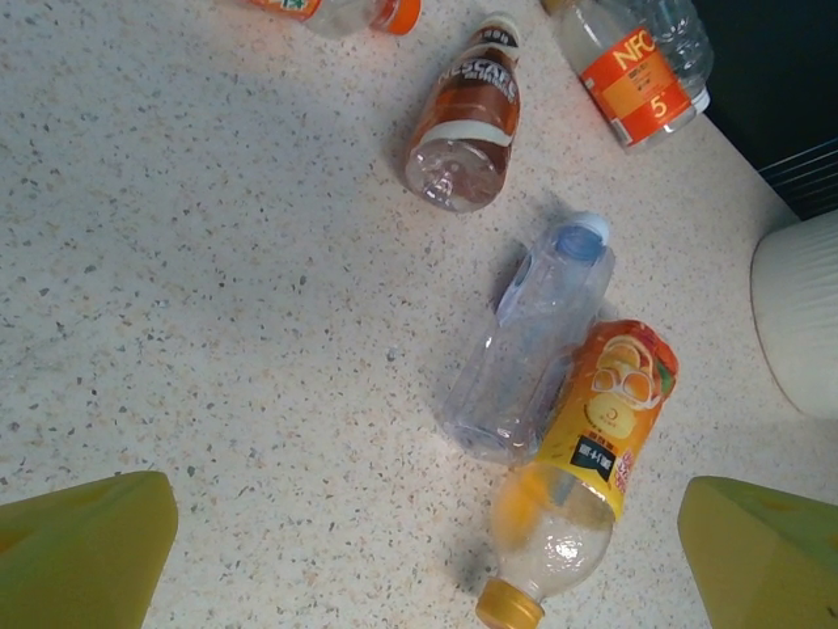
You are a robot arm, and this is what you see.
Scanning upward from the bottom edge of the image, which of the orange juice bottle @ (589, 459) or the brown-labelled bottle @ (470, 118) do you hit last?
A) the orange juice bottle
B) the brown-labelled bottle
B
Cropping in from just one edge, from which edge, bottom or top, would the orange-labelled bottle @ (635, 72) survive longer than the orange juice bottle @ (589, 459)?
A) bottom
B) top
A
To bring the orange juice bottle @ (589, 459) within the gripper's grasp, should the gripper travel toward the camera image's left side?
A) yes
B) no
B
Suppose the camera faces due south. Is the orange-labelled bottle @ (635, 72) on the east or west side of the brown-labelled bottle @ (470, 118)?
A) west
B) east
A
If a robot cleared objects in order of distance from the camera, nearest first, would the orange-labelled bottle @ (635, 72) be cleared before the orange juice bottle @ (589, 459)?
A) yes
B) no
B
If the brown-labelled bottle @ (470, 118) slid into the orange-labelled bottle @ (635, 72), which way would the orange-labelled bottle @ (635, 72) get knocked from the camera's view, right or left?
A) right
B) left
A
